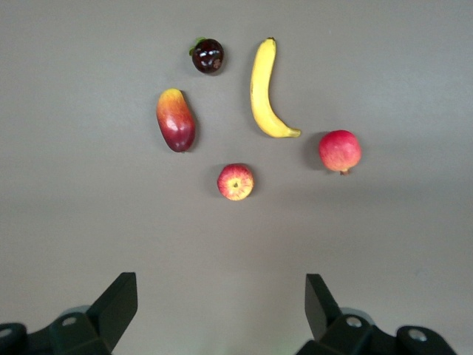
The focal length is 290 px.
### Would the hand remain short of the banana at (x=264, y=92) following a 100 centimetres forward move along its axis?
no

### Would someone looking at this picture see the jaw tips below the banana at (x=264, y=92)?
Yes.

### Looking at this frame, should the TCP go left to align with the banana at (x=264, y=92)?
no

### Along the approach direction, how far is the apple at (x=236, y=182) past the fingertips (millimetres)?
Looks like 385 millimetres.

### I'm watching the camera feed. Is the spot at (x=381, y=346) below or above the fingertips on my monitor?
The spot at (x=381, y=346) appears below the fingertips in the camera image.

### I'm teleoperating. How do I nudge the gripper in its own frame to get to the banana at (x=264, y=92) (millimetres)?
It's 59 millimetres right, 194 millimetres up and 393 millimetres forward.

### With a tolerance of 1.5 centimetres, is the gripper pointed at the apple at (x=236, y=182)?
no

